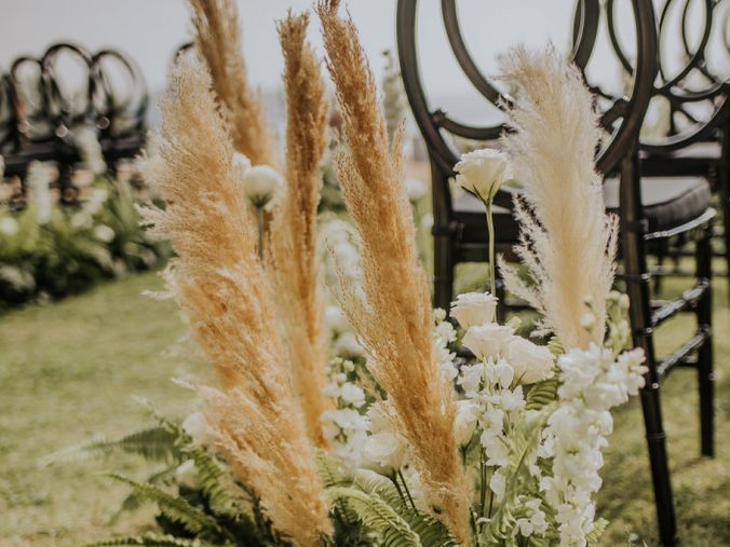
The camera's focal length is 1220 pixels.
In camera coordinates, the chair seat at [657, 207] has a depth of 184.8cm.
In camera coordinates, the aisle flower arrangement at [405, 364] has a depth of 117.2cm.
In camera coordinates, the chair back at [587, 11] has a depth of 155.7cm.
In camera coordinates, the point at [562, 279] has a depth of 115.7cm.
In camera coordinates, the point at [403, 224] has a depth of 117.5cm.
